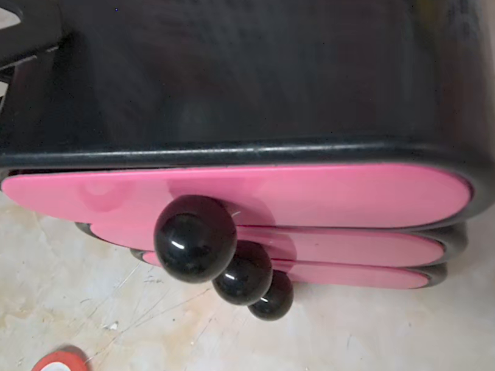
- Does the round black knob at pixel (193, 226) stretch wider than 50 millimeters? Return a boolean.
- false
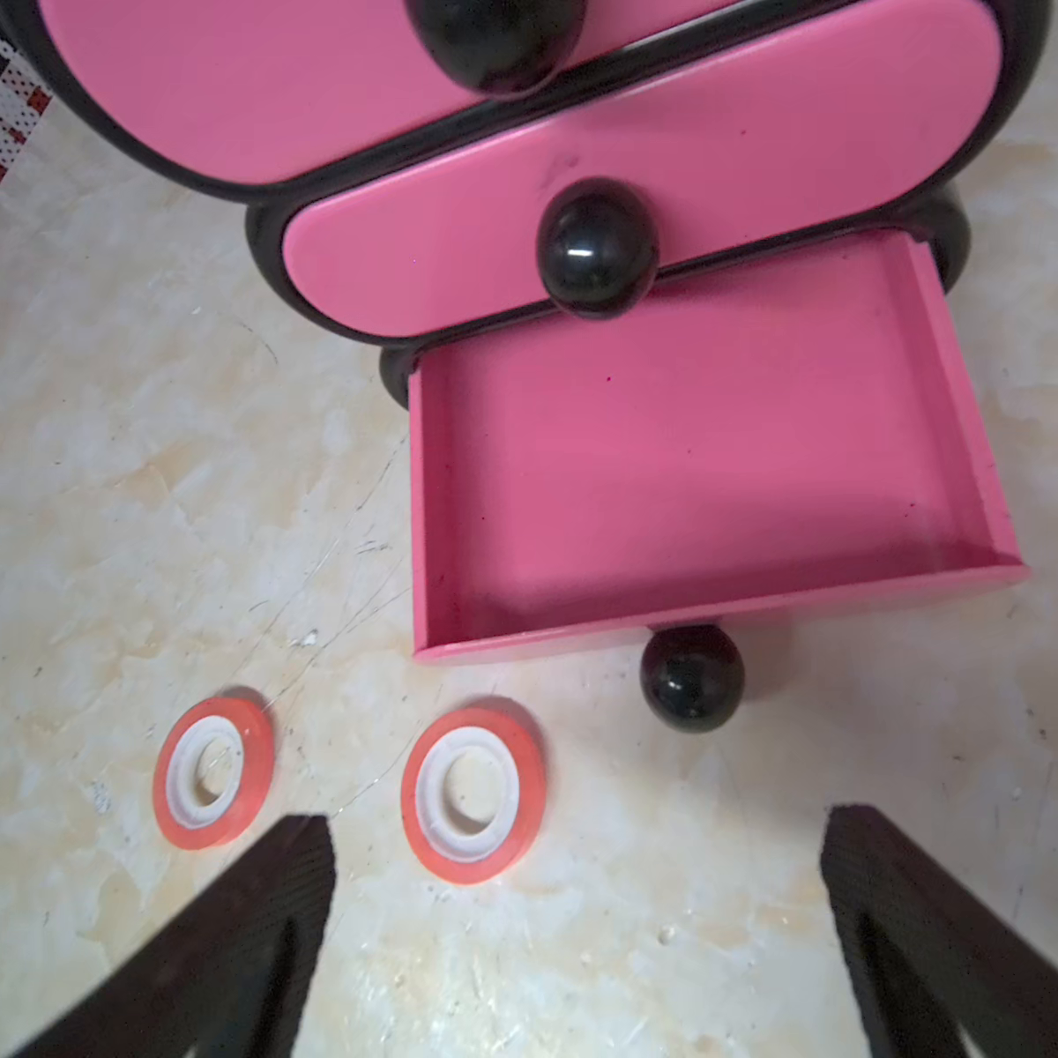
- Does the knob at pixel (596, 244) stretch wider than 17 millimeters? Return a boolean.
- true
